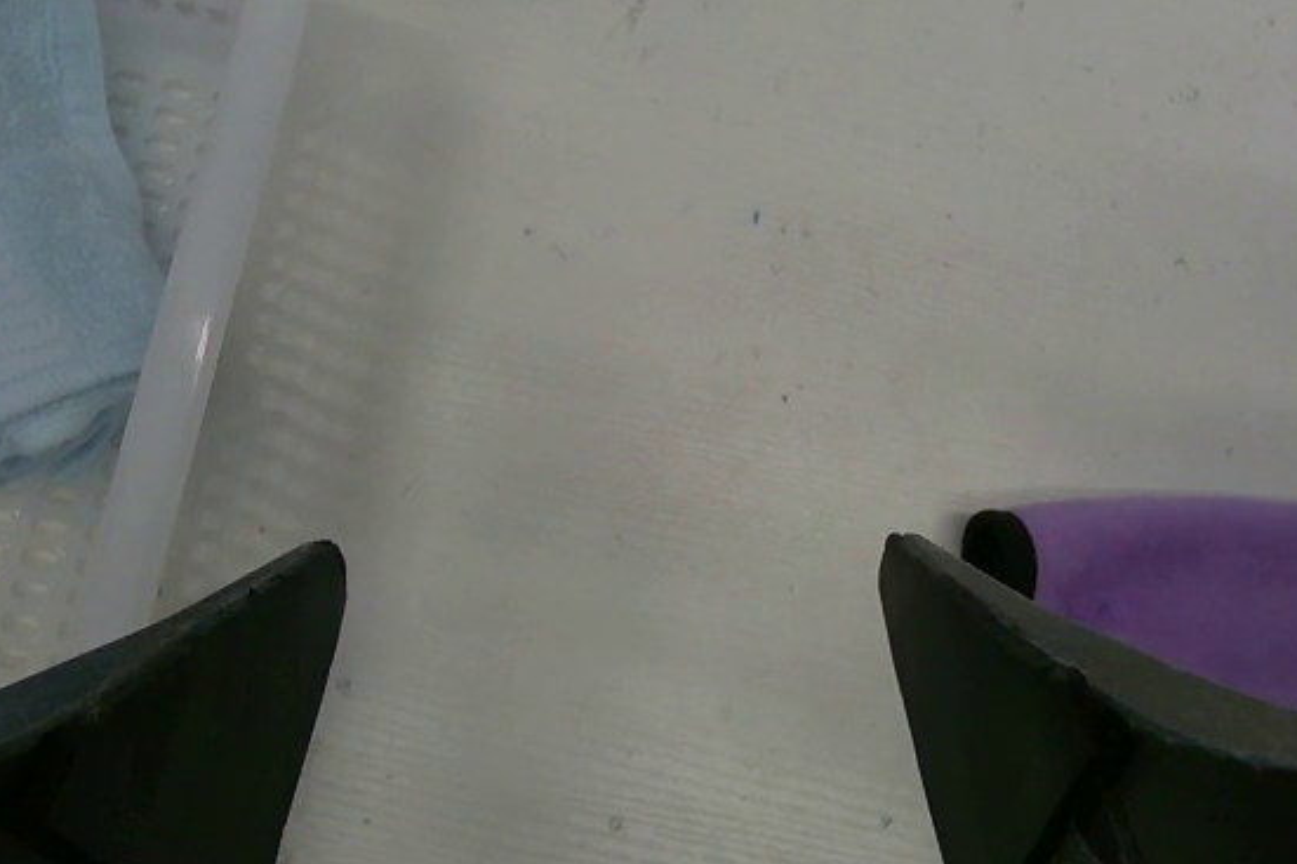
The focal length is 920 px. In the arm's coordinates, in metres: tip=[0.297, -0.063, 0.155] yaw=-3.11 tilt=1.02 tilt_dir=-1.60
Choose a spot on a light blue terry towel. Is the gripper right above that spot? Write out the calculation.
Light blue terry towel: pixel (29, 286)
Where the gripper would land: (587, 556)
Error right in the image ≈ -0.134 m
Error up in the image ≈ 0.062 m
Image right, in the arm's axes = (cos(yaw), sin(yaw)) = (cos(-3.11), sin(-3.11)) = (-1.000, -0.032)
Image up, in the arm's axes = (-sin(yaw), cos(yaw)) = (0.032, -1.000)
Move = error right × image right + error up × image up = -0.134 × (-1.000, -0.032) + 0.062 × (0.032, -1.000) = (0.136, -0.058) m
Goal = tip + move = (0.297, -0.063) + (0.136, -0.058) = (0.433, -0.121) m
Length of the move = √(0.136² + (-0.058)²) = 0.148 m
Lined up (within 0.02 m)? 0.148 ≥ 0.02, so no
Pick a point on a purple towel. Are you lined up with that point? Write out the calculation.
Purple towel: pixel (1269, 599)
Where the gripper would land: (587, 556)
Error right in the image ≈ 0.235 m
Error up in the image ≈ -0.013 m
Image right, in the arm's axes = (cos(yaw), sin(yaw)) = (cos(-3.11), sin(-3.11)) = (-1.000, -0.032)
Image up, in the arm's axes = (-sin(yaw), cos(yaw)) = (0.032, -1.000)
Move = error right × image right + error up × image up = 0.235 × (-1.000, -0.032) + (-0.013) × (0.032, -1.000) = (-0.235, 0.005) m
Goal = tip + move = (0.297, -0.063) + (-0.235, 0.005) = (0.062, -0.058) m
Length of the move = √((-0.235)² + 0.005²) = 0.235 m
Lined up (within 0.02 m)? 0.235 ≥ 0.02, so no
